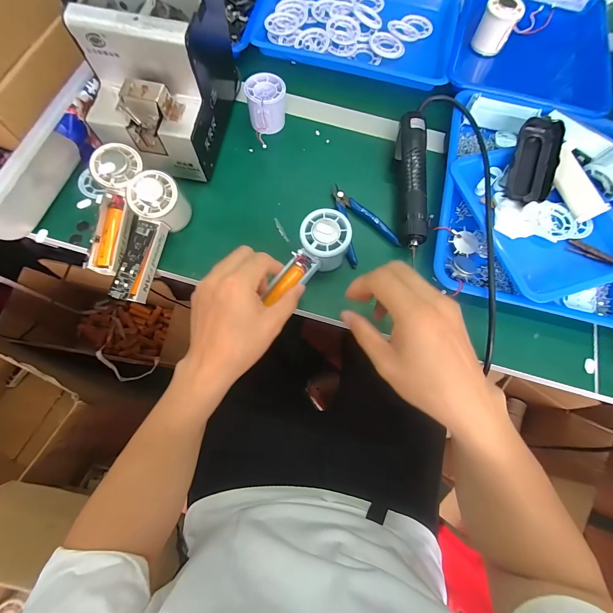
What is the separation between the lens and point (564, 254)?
1.285 feet

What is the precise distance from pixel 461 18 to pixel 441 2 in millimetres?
78

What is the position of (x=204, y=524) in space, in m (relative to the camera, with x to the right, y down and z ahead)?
(-0.147, 0.313, 0.428)

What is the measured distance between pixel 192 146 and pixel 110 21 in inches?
4.88

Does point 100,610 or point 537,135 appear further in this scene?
point 537,135

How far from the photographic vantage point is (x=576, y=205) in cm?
38.7

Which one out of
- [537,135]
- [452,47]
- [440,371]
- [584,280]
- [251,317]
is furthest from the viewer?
[452,47]

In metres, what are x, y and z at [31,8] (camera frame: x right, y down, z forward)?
(-0.290, -0.314, 0.314)

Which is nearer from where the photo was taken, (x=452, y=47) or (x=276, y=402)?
(x=452, y=47)

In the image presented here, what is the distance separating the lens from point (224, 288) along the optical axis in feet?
0.907

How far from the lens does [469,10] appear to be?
0.513m

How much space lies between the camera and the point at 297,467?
0.663 m

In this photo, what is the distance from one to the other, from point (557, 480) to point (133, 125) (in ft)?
4.243

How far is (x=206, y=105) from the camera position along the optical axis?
0.361 meters

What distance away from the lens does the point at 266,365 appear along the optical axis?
0.751 metres

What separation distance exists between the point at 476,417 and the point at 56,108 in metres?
0.519

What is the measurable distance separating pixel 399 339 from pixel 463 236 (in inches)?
9.48

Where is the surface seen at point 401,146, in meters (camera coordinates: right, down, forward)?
(0.131, -0.222, 0.414)

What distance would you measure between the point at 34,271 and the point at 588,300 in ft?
4.124

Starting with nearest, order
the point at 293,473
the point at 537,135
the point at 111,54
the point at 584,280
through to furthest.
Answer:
the point at 111,54, the point at 584,280, the point at 537,135, the point at 293,473

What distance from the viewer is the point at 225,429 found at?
68.5 centimetres

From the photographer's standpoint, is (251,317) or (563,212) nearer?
(251,317)

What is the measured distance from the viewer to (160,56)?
12.32 inches
